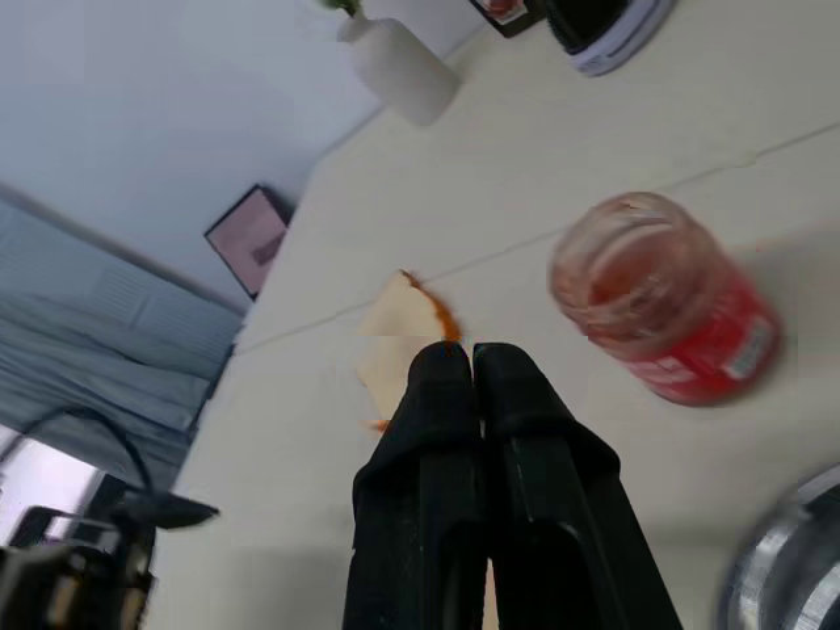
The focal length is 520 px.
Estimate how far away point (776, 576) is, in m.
0.162
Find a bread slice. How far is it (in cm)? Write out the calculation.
Position in the image: (407, 318)
Opposite edges: (362, 381), (435, 297)
Span in pixels = √((435 - 362)² + (381 - 297)²) = 111 px
Actual span ≈ 9.3 cm
Depth = focal length × actual span / span in pixels = 520 × 9.3 / 111 = 43.6 cm
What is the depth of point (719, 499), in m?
0.197
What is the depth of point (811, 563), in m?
0.158
